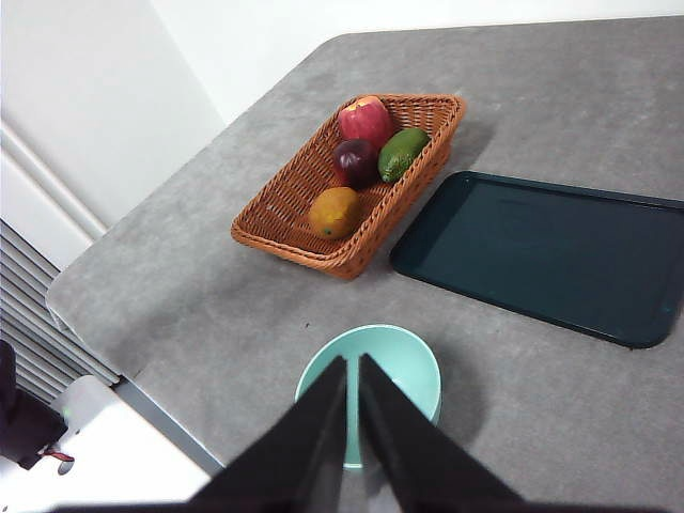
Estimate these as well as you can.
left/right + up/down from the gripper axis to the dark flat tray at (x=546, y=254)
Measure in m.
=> The sideways and vertical offset from the gripper's axis to the dark flat tray at (x=546, y=254) is 0.188m right and 0.096m down.
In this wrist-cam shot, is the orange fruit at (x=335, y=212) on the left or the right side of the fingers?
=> The orange fruit at (x=335, y=212)? left.
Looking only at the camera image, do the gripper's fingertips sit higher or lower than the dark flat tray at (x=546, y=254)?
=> The gripper's fingertips are lower in the camera image.
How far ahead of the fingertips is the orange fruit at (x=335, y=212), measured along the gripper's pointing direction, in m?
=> Roughly 0.421m ahead of the tips.
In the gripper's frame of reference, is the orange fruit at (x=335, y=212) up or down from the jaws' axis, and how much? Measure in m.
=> The TCP, moving up or down in the end effector's frame to center on the orange fruit at (x=335, y=212), needs to go 0.079m down.
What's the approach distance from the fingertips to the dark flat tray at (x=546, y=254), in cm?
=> 32.8cm forward.
